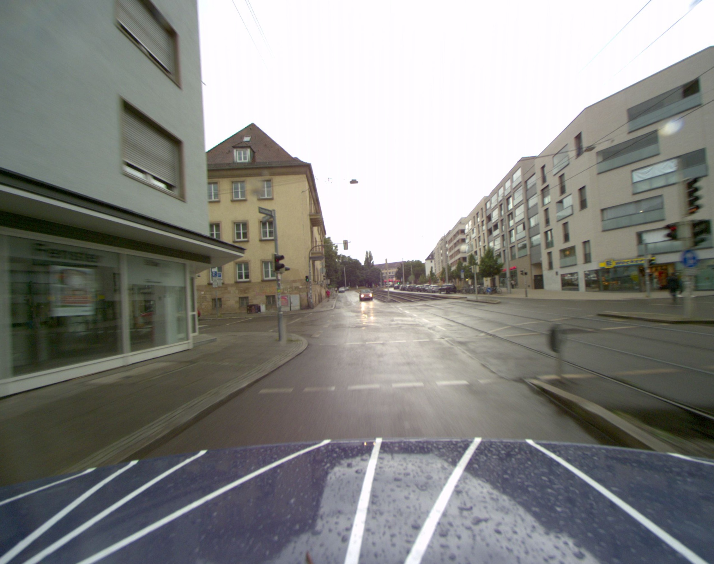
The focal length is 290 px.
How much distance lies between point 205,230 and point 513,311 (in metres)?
13.1

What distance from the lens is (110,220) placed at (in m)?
5.39

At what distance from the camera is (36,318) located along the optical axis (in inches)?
248

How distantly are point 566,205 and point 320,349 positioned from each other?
119ft

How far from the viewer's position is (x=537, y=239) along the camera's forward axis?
133 ft

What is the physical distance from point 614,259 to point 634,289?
4648mm

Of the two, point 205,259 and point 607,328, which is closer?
point 607,328

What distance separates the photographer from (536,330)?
8.18 m

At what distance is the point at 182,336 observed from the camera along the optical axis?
26.5ft

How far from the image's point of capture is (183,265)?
26.9ft

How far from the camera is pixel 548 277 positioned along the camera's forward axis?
37.5m

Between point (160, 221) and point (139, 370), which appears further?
point (160, 221)

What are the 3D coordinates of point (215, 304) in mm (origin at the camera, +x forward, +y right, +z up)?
(28022, -12803, -2100)

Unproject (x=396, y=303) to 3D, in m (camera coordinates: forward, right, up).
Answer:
(25.88, 3.64, -1.92)

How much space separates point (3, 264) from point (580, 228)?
3936cm

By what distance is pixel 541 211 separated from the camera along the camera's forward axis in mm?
38307

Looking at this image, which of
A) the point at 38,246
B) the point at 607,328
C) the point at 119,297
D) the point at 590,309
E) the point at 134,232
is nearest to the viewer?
the point at 38,246

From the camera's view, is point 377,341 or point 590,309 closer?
point 377,341

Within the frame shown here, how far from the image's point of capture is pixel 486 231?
205ft

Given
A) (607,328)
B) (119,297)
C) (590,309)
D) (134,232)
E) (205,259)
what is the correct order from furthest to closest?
1. (590,309)
2. (205,259)
3. (607,328)
4. (119,297)
5. (134,232)

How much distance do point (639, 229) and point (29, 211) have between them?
37.1 m

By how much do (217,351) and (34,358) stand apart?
3.38m

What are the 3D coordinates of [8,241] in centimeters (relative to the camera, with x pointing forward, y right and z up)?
(475, -507, 58)
